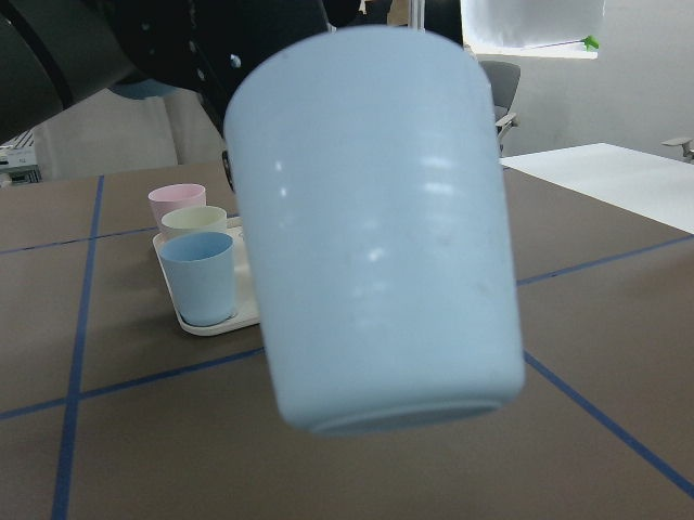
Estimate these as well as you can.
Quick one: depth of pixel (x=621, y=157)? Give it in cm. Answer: 144.9 centimetres
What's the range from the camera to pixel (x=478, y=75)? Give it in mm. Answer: 157 millimetres
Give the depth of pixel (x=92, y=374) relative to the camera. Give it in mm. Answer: 472 millimetres
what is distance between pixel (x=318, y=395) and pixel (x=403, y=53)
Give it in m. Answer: 0.097 metres
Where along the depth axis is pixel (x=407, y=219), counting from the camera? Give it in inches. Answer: 5.2 inches
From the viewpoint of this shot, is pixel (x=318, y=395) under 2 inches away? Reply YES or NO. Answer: NO
